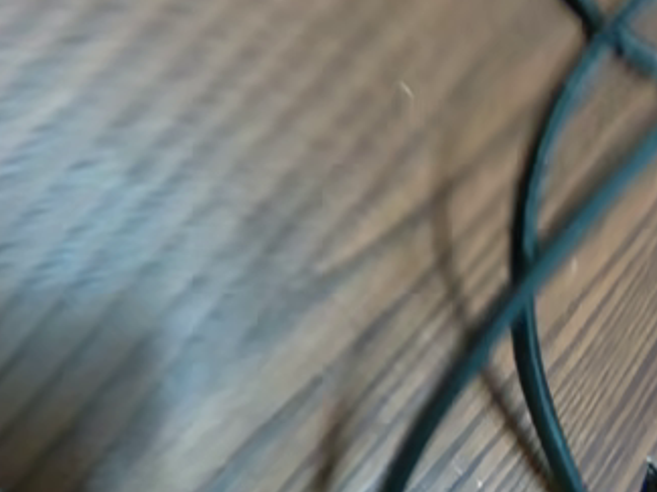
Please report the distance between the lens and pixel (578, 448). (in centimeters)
14.5 cm.
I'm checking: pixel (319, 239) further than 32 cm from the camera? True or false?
False.
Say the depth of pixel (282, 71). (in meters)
0.131 m.
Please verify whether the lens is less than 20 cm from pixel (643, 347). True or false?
True.
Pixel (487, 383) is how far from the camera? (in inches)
5.4 in.
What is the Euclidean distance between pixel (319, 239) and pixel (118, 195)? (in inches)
1.5 in.
